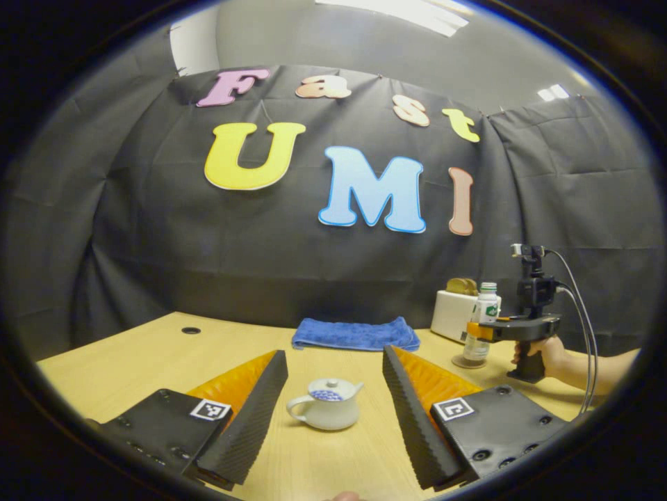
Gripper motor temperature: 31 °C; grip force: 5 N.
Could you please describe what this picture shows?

A wide-angle view shows an open gripper over a wooden table with a small pot, a blue cloth, a bottle and a toaster, while a hand holds another gripper device at the right and colourful letters decorate a black curtain behind.

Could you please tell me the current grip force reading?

5 N

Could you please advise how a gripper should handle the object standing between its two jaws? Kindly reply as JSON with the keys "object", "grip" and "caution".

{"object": "small white teapot", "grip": "close the jaws slowly and gently around the body, or hold it by the handle", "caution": "it may be breakable, so avoid squeezing hard, and keep it level so the lid does not fall off"}

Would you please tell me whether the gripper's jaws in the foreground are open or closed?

They are open.

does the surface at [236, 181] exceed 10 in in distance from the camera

Yes.

